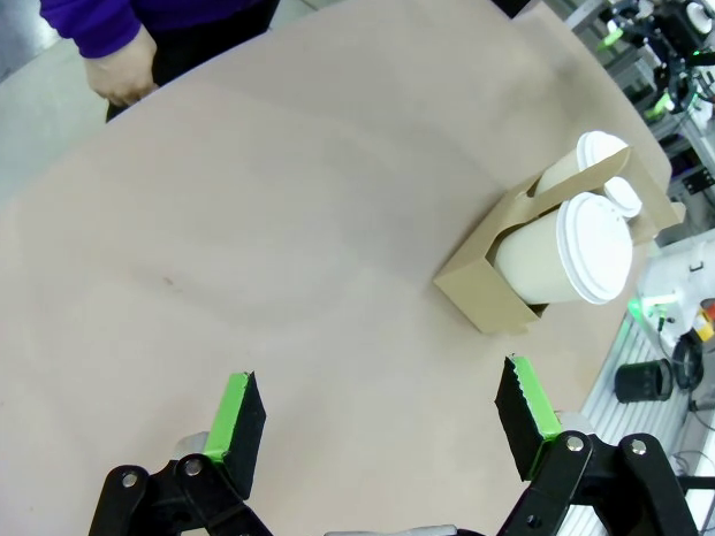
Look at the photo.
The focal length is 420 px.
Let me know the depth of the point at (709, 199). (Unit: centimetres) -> ~304.5 centimeters
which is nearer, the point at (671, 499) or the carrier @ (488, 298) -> the point at (671, 499)
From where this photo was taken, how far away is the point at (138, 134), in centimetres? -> ~36.9 centimeters
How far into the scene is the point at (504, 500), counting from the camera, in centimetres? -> ~39.2 centimeters
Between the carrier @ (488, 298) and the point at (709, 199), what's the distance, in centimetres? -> ~437.0 centimeters
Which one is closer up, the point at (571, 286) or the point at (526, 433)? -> the point at (526, 433)
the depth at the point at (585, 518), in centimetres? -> ~58.1 centimeters
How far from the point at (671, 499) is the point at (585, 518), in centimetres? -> ~74.2 centimeters
